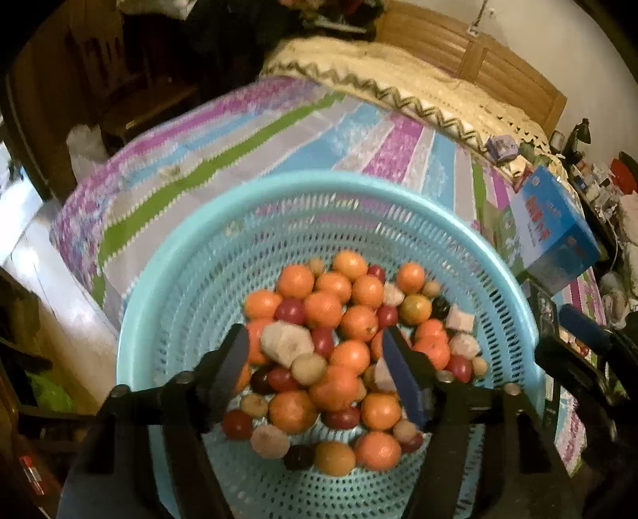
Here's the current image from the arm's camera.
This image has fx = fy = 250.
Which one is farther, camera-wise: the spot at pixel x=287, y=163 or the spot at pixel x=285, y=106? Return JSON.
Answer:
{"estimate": "spot at pixel x=285, y=106"}
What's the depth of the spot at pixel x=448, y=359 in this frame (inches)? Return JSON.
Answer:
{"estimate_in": 8.1}
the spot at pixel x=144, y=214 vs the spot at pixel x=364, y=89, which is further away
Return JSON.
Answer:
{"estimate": "spot at pixel x=364, y=89"}
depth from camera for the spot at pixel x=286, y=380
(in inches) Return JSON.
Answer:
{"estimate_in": 7.2}
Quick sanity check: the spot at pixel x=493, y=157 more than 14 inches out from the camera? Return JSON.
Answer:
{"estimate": true}
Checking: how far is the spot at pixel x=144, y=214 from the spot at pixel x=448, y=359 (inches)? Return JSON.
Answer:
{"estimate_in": 16.2}
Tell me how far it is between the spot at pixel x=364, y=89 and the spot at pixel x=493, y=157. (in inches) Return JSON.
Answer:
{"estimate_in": 18.6}
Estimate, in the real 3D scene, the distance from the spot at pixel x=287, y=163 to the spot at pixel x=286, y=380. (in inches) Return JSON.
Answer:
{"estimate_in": 13.1}
